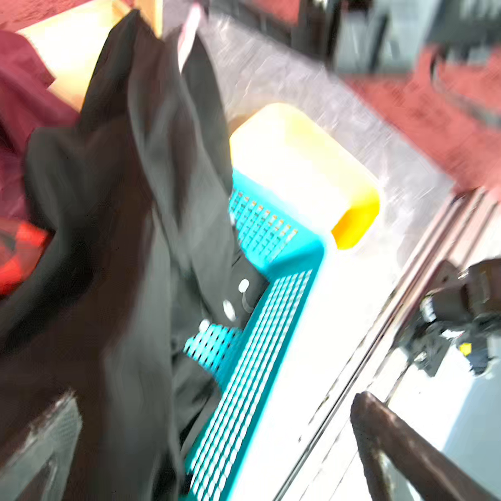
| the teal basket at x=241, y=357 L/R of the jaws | right |
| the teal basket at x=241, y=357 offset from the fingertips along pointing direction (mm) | 198 |
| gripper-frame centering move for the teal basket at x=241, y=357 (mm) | 34 to the right, then 189 down |
